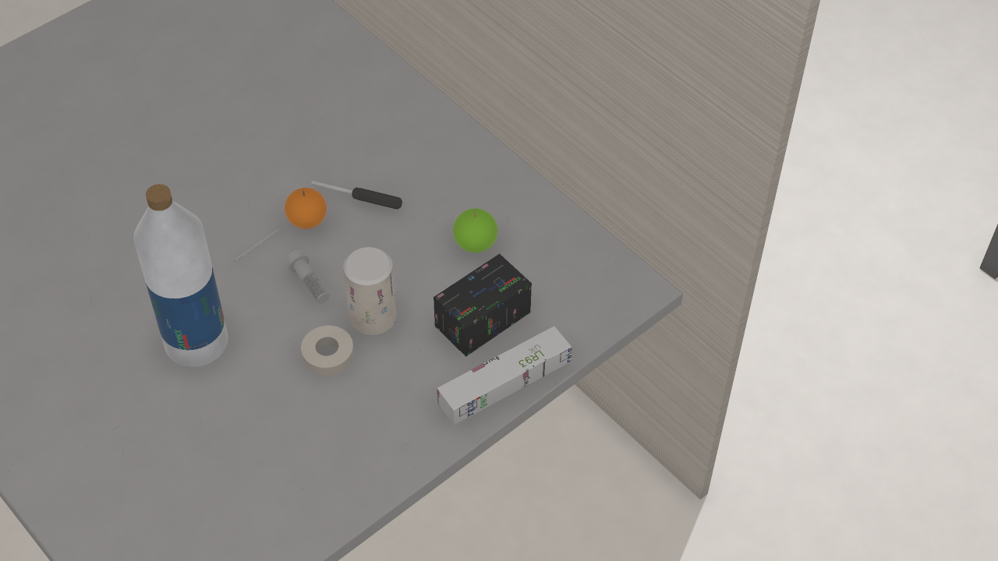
The distance of the spot at pixel [318, 414] from the box located at [504, 375] is about 0.25 m.
Taking the bottle located at [180, 280] as the reference, the spot at pixel [604, 213] is farther away by 0.58 m.
Seen from the camera, the box located at [504, 375] lies at a depth of 2.04 m.
Given the spot at pixel [318, 414] and the spot at pixel [603, 218], the farther one from the lens is the spot at pixel [603, 218].
